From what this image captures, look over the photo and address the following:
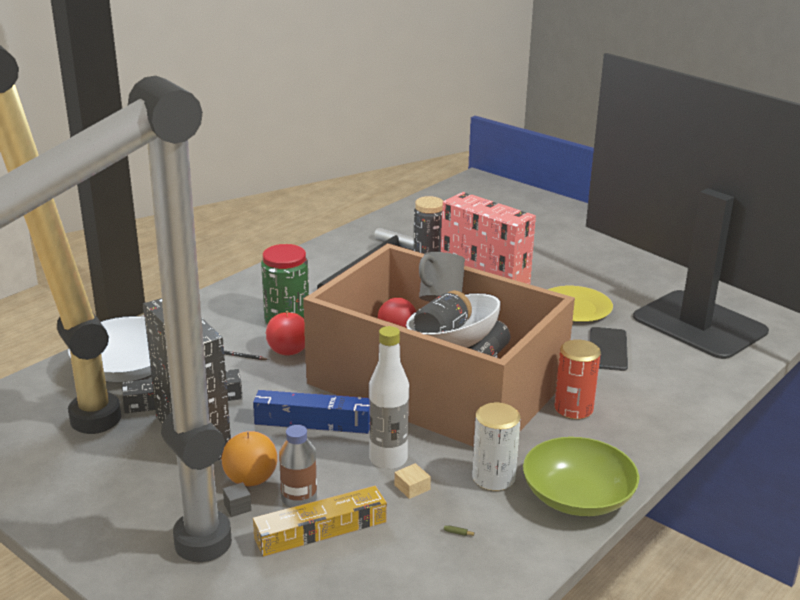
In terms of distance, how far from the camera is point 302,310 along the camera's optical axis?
200.4 centimetres

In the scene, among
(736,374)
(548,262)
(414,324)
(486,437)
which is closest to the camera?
(486,437)

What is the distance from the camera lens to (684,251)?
2018mm

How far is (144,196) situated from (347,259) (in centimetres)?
239.5

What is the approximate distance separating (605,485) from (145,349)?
86.9 centimetres

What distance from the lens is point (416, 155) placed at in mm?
5088

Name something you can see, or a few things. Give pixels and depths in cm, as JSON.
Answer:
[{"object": "box", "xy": [489, 236], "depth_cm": 201.7}, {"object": "block", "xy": [412, 481], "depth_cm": 157.3}]

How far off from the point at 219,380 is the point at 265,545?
0.271 m

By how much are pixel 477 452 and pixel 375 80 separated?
11.318ft

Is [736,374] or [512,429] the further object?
[736,374]

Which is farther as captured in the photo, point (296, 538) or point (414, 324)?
point (414, 324)

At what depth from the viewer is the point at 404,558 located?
146.3 centimetres

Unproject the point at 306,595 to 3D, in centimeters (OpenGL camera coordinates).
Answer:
(-12.4, -39.3, -139.8)

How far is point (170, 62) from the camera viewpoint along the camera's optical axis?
4.258m

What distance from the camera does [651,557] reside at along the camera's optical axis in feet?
8.770

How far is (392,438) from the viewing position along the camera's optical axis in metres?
1.613

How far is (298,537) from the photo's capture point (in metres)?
1.472

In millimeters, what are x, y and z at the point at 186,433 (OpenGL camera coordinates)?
(-276, -173, -1359)
